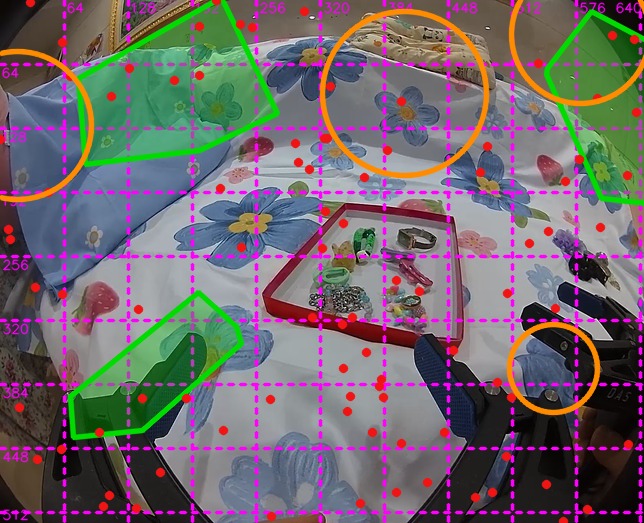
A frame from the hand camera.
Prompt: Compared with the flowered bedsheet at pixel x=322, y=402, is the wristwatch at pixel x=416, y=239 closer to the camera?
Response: No

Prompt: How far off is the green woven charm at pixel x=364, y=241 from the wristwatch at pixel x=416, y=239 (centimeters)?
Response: 8.9 centimeters

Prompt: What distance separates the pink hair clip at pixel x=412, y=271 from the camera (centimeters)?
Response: 29.5 centimeters

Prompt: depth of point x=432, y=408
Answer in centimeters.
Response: 13.7 centimeters

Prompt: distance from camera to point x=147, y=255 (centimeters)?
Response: 35.9 centimeters

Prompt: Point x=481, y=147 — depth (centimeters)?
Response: 51.5 centimeters

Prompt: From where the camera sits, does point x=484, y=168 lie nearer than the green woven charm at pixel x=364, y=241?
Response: No

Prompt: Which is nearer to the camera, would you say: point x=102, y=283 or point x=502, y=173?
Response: Point x=102, y=283

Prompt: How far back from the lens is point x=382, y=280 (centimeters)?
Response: 30.5 centimeters

